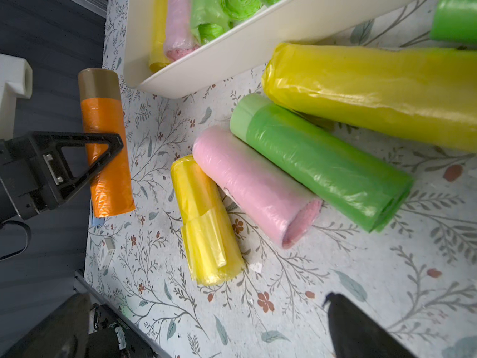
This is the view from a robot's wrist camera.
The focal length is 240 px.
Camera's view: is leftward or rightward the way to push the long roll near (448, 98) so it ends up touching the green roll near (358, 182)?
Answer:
Leftward
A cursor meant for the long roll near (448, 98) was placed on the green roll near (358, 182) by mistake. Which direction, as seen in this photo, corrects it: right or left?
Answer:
Right
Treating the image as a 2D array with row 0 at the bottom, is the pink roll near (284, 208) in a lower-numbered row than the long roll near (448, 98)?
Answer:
Yes
